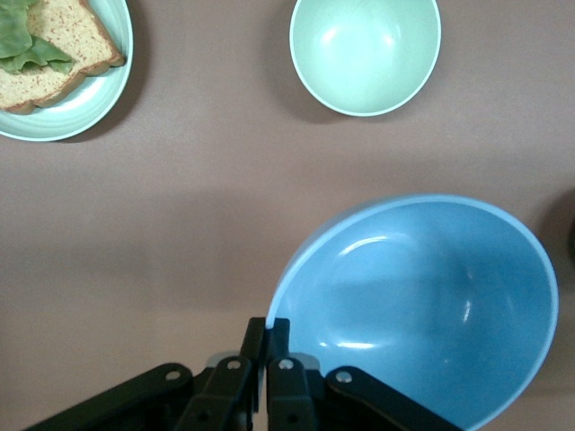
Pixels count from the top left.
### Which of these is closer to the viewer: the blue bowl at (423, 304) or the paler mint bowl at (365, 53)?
the blue bowl

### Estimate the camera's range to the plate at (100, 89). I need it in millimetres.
about 351mm

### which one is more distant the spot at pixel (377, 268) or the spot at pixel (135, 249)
the spot at pixel (135, 249)

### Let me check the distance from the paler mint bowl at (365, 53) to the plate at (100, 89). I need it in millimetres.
about 272mm

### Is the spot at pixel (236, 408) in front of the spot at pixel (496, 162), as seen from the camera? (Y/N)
Y

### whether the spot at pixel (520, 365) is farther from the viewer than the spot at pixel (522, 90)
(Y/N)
N

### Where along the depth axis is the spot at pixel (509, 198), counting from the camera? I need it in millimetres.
about 397mm

